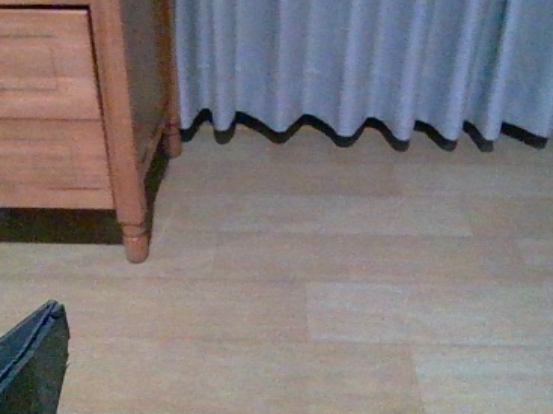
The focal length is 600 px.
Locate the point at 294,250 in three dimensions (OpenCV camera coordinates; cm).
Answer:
(3.0, 7.4, 103.3)

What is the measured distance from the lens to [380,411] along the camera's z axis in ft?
2.456

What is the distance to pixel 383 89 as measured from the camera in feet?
3.862

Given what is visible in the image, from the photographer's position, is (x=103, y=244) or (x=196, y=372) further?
(x=103, y=244)

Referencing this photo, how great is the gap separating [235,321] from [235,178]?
419 mm

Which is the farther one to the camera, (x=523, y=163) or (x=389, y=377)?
(x=523, y=163)

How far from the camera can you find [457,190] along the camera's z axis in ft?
3.957

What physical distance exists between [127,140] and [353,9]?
50.3cm

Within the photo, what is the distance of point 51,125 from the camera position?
810 millimetres

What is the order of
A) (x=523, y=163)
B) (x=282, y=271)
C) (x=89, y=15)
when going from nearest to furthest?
(x=89, y=15)
(x=282, y=271)
(x=523, y=163)

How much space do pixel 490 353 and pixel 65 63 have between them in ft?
2.272

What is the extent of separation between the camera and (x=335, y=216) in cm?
112.5

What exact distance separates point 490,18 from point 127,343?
852 millimetres

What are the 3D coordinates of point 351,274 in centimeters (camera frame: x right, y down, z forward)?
(12.1, 10.9, 98.0)

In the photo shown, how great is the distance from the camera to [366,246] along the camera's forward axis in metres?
1.051

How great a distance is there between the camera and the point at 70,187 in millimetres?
859

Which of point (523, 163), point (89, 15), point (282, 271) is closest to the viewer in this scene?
point (89, 15)

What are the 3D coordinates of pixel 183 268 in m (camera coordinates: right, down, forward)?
(-0.154, 0.101, 0.986)

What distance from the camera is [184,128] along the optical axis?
1.295 m

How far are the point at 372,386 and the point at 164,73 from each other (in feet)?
2.122

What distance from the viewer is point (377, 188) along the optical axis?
120.7 centimetres

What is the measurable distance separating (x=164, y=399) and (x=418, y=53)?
75.7cm

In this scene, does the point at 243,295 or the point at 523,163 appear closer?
the point at 243,295
